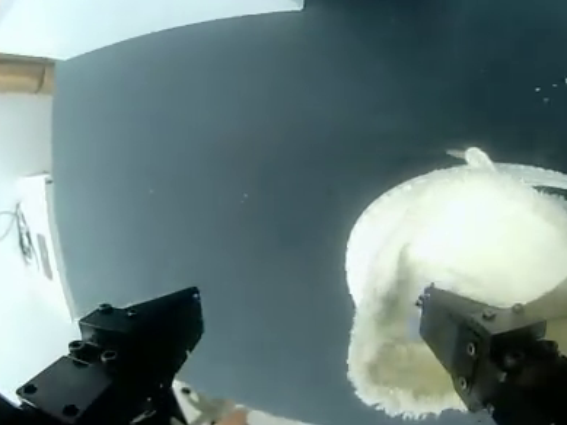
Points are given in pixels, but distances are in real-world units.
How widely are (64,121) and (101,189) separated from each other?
136mm

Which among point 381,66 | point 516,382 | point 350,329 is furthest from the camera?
point 350,329

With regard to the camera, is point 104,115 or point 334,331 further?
point 104,115

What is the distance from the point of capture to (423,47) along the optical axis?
5.84 inches

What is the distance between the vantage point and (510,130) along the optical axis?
0.447 ft

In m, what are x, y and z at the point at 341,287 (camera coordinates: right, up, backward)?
(0.038, -0.051, -0.201)

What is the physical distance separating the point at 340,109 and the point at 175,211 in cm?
16.0

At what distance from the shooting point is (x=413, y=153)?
165 mm

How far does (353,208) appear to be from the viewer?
0.187 metres

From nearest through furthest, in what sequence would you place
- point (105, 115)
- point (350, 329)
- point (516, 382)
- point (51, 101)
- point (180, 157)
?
1. point (516, 382)
2. point (350, 329)
3. point (180, 157)
4. point (105, 115)
5. point (51, 101)

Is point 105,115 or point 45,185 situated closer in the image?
point 105,115

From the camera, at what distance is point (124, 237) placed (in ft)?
0.970

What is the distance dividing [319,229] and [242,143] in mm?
80

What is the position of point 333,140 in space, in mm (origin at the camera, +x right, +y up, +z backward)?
(30, 44, -184)

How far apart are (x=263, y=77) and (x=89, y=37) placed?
0.207 m

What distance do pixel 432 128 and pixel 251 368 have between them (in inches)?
9.54

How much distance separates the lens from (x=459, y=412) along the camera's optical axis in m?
0.179

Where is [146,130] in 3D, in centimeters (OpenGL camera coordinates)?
(-12.6, 7.2, -25.3)

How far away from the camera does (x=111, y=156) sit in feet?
0.933

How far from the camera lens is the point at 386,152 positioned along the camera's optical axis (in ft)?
0.563

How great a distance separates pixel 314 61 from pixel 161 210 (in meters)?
0.180

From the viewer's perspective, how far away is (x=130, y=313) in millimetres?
79
